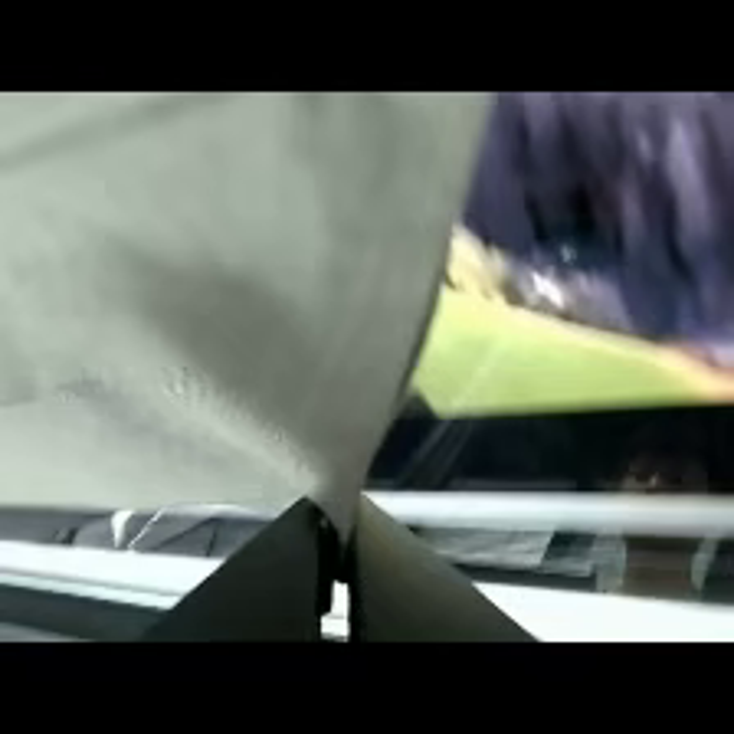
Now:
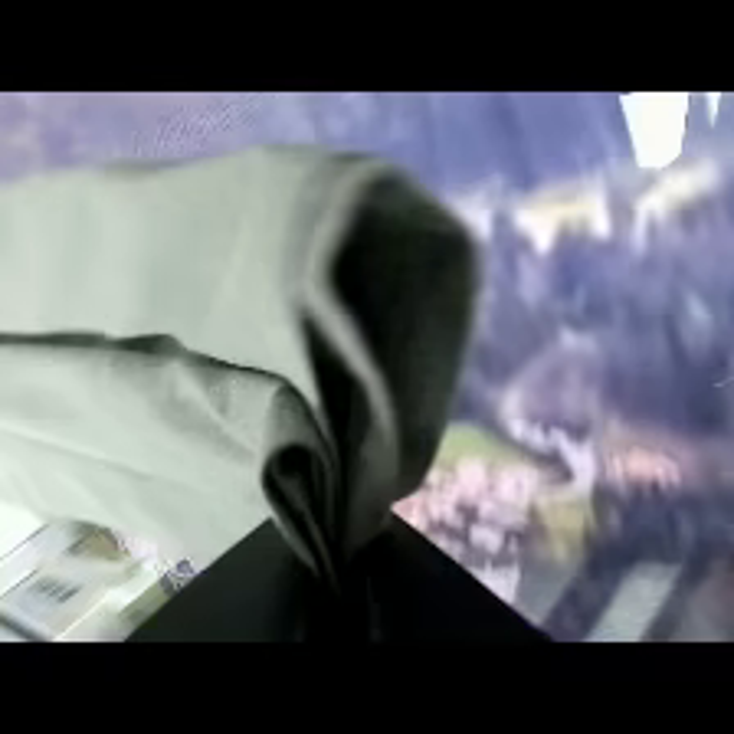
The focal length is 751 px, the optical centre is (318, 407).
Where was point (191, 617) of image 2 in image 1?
on the gripper
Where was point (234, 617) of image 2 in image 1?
on the gripper
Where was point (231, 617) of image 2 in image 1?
on the gripper
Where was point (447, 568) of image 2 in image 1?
on the gripper
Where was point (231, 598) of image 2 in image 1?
on the gripper
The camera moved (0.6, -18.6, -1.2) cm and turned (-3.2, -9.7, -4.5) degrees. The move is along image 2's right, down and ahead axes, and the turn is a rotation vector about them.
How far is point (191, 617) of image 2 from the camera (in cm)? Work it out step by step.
Match in image 1: it moves with the camera, so can't triangulate
Depth by eye ~ 12.7 cm
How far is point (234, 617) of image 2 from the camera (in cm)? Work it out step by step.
Match in image 1: it moves with the camera, so can't triangulate
Depth by eye ~ 12.8 cm
